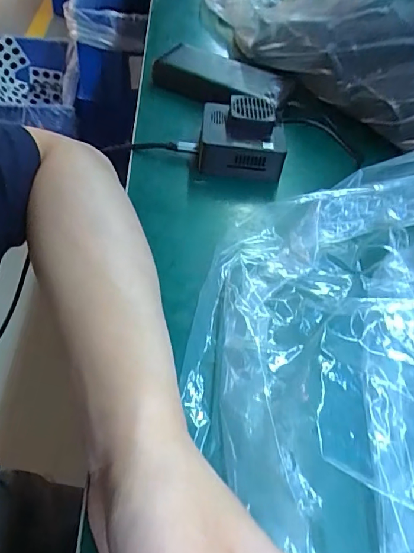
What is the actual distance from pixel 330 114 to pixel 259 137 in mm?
138

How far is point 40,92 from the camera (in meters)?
1.834

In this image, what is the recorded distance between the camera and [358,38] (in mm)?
459

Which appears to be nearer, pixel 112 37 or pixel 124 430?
pixel 124 430

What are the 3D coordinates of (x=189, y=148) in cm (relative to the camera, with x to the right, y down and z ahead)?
(-1.6, -12.1, 41.2)

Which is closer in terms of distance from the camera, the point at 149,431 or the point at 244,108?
the point at 149,431

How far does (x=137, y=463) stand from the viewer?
162 mm

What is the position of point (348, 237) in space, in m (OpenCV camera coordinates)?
(0.117, -0.033, 0.362)

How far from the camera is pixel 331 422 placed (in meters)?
0.228

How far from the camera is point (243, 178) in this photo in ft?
1.329

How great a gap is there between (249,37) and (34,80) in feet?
5.080

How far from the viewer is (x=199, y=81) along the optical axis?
1.572ft

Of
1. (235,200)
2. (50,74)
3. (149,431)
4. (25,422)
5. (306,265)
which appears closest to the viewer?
(149,431)

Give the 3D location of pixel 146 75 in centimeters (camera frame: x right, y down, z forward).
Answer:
(-6.4, -21.1, 45.8)

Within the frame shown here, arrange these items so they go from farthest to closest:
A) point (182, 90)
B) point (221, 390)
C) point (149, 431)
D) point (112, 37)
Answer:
point (112, 37)
point (182, 90)
point (221, 390)
point (149, 431)

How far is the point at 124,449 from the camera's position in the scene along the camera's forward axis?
168 millimetres

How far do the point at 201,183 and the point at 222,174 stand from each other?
0.069 ft

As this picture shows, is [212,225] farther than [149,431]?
Yes

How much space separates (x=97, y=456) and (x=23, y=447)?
0.678 meters

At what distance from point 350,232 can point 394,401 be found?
0.151m

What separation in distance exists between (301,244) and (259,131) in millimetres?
117

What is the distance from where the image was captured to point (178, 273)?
31.7cm

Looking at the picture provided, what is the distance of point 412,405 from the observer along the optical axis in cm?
25.7
